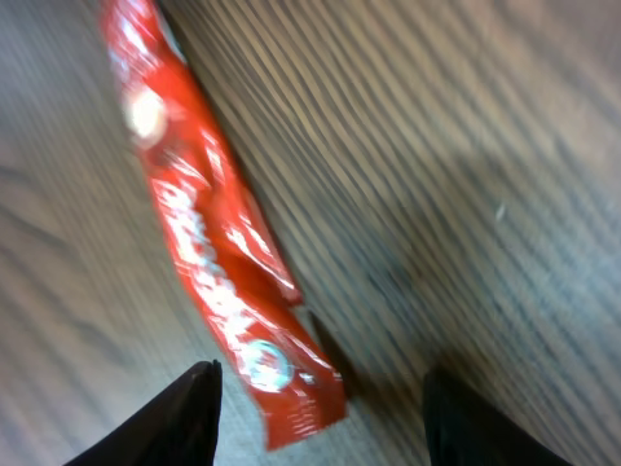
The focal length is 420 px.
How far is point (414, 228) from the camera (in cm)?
11.5
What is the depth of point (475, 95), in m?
0.113
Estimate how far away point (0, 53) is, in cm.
16.4
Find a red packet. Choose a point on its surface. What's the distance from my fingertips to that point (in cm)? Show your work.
Where the fingertips would meet: pixel (323, 385), depth ≈ 9.5 cm
Red packet: pixel (234, 276), depth ≈ 12.3 cm
Forward = object depth − fingertip depth = 12.3 − 9.5 = 2.8 cm
Right of the fingertips ≈ -2.6 cm
Down from the fingertips ≈ -2.2 cm
Straight-line distance = √(forward² + right² + down²) = √(2.8² + (-2.6)² + (-2.2)²) = 4.4 cm
